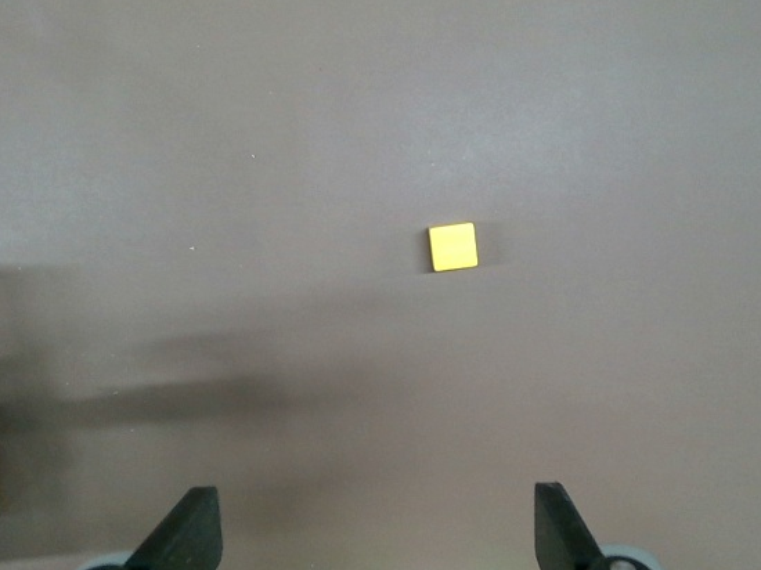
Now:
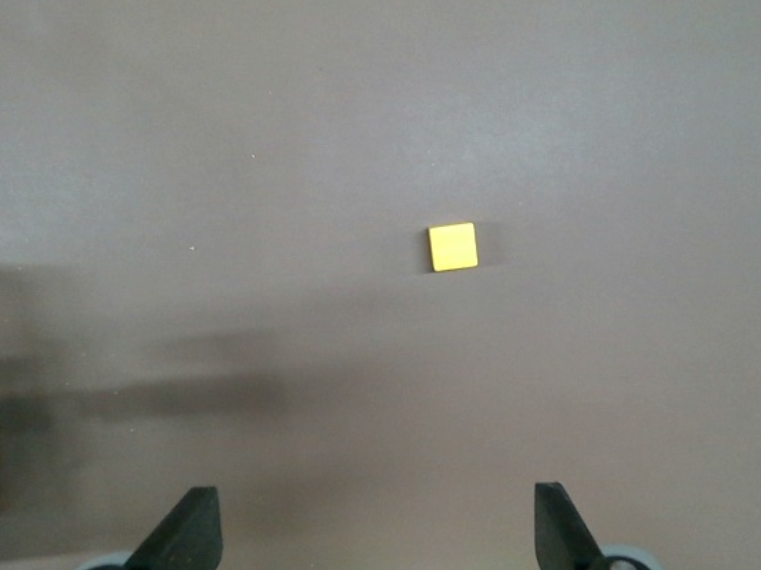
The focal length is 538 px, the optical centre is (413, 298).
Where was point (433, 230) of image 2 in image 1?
[434, 230]
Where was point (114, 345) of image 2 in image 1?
[113, 345]
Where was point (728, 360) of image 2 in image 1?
[728, 360]
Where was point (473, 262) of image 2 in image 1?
[474, 261]
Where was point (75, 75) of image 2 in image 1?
[75, 75]
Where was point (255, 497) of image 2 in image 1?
[254, 497]
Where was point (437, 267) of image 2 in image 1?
[438, 267]
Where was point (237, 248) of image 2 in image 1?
[237, 248]
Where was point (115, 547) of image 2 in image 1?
[114, 547]
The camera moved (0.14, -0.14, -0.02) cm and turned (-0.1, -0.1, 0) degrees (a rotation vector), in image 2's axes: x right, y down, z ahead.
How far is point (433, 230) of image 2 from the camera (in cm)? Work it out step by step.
In image 1: (434, 230)
Lens distortion: small
Without the rotation = (434, 230) rotated by (0.1, 0.1, 0) degrees = (435, 229)
Parallax in x = 435 − 433 = 2 px, too small to triangulate
Depth by eye ≈ 63.1 cm
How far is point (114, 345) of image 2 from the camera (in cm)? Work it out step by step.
In image 1: (113, 345)
Lens distortion: small
Without the rotation = (113, 345) rotated by (0.1, 0.1, 0) degrees = (114, 344)
Parallax in y = 344 − 345 = -1 px, too small to triangulate
Depth by eye ≈ 68.5 cm
